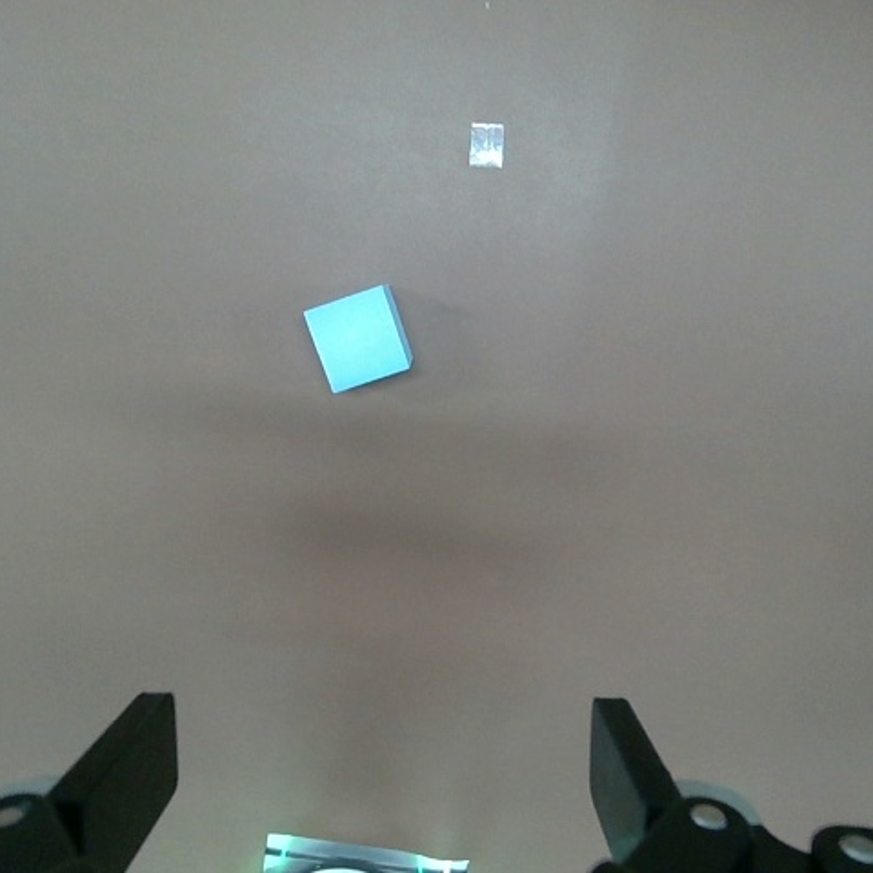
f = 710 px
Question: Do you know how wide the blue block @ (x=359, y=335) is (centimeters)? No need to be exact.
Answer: 6 cm

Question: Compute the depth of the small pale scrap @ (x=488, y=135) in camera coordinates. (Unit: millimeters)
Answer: 510 mm

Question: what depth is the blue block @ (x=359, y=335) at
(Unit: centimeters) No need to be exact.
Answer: 50 cm

